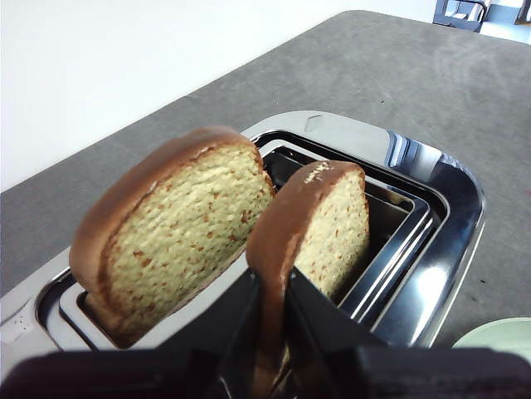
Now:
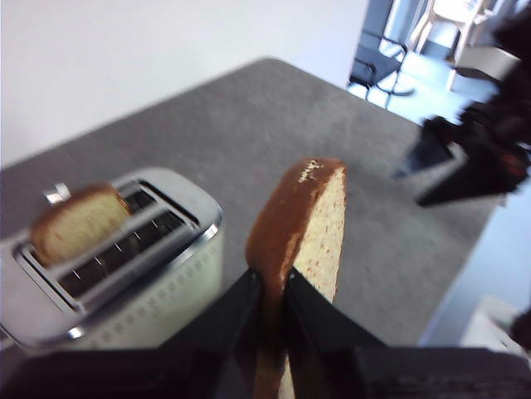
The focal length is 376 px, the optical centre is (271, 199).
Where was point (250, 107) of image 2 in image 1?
[348, 63]
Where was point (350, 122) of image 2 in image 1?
[493, 64]
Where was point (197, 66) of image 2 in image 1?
[271, 22]
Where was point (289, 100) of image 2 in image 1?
[397, 49]
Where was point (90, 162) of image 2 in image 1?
hidden
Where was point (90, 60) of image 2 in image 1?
[141, 7]
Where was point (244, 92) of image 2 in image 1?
[333, 48]
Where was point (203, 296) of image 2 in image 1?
hidden
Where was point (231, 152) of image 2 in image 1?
hidden
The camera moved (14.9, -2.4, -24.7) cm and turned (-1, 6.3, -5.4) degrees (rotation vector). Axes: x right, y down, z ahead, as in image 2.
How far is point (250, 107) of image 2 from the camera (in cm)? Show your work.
In image 1: (348, 63)
Lens distortion: small
Without the rotation = (348, 63) rotated by (1, -6.3, 5.4) degrees = (319, 64)
Parallax in x = 319 - 250 = 69 px
Pixels from centre = 319 - 271 = 48 px
Depth = (focal length · move right - pixels from centre · move ahead) / parallax = (376 · 14.9 - 48 · (-24.7)) / 69 = (5602.4 - (-1185.6)) / 69 = 6788 / 69 = 98.4 cm
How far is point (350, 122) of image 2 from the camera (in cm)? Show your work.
In image 1: (493, 64)
Lens distortion: small
Without the rotation = (493, 64) rotated by (1, -6.3, 5.4) degrees = (453, 83)
Parallax in x = 453 - 350 = 103 px
Pixels from centre = 453 - 271 = 182 px
Depth = (focal length · move right - pixels from centre · move ahead) / parallax = (376 · 14.9 - 182 · (-24.7)) / 103 = (5602.4 - (-4495.4)) / 103 = 10097.8 / 103 = 98.0 cm
